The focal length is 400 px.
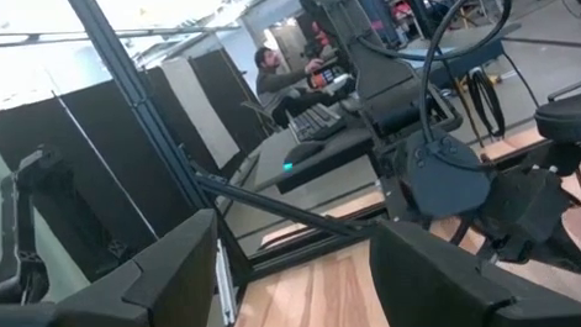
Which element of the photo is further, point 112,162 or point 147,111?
point 112,162

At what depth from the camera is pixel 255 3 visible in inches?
170.72

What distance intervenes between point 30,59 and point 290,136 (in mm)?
3090

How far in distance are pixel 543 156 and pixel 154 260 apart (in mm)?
446

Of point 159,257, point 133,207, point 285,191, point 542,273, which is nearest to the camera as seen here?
point 159,257

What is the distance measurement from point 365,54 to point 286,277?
1.444 feet

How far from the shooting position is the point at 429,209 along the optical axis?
1.155 ft

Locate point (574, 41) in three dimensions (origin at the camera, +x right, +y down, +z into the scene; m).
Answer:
(2.468, -1.071, 3.691)

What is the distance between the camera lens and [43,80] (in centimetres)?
333.9

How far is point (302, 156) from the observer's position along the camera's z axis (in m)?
1.141

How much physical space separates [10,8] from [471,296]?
13.675 ft

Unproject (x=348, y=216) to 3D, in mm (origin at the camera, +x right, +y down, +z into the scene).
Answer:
(115, 106, 824)

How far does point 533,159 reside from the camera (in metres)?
0.432

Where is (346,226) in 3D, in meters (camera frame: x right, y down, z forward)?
(0.098, 0.113, 0.737)

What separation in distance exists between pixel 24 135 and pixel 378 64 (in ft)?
9.022

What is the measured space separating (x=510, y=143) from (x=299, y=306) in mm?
498

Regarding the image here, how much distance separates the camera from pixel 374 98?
1.417 feet

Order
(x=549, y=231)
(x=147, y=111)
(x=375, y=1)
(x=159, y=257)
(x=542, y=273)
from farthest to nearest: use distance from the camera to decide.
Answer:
(x=375, y=1) → (x=147, y=111) → (x=542, y=273) → (x=549, y=231) → (x=159, y=257)

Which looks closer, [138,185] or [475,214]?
[475,214]

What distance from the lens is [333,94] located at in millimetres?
1350

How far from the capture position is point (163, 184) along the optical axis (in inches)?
133.67

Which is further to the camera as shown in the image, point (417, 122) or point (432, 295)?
point (417, 122)

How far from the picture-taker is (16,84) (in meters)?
3.288
